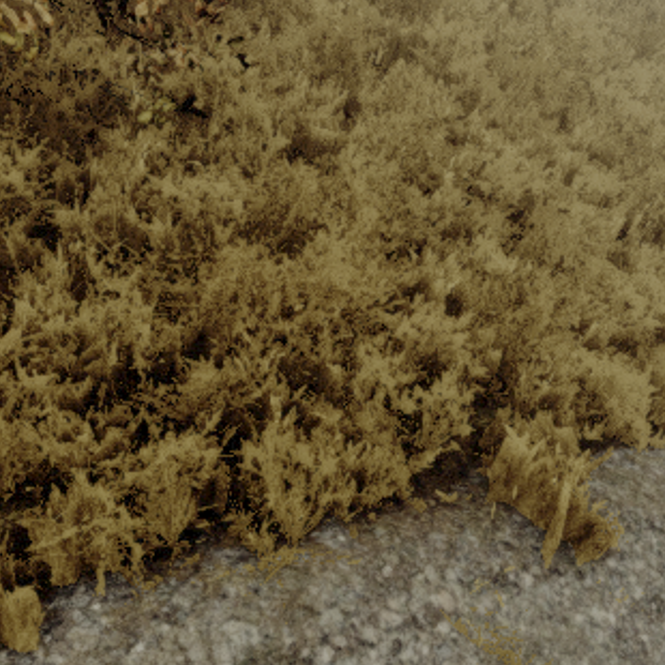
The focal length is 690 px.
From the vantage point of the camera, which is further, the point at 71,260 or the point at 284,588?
the point at 71,260

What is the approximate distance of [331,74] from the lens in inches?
218

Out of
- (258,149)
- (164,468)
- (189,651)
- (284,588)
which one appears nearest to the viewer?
(189,651)

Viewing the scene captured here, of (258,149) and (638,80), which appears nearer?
(258,149)

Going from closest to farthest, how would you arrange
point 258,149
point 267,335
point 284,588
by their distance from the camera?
1. point 284,588
2. point 267,335
3. point 258,149

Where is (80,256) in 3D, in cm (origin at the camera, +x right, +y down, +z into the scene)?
(-131, -40, 392)

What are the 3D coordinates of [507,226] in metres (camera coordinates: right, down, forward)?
(1.30, -0.77, 4.90)

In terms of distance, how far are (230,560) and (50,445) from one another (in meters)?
0.91

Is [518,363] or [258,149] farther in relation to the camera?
[258,149]

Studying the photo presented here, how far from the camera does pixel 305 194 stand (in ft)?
13.1

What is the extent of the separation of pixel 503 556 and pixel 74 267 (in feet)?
8.67

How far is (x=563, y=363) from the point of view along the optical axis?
3874mm

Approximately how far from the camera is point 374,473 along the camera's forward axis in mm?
3462

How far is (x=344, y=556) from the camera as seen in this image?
2.83 meters

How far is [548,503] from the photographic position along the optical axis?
3.15 metres

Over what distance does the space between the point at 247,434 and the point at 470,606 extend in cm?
145

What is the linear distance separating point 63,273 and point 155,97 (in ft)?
4.06

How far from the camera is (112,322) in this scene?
3491mm

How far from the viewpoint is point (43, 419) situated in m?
3.25

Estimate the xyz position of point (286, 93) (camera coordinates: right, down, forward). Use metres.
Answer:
(-0.28, -1.67, 4.94)

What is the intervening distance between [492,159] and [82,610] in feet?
13.4

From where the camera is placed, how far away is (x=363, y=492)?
3.32 metres

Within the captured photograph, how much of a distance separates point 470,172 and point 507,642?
11.7 ft
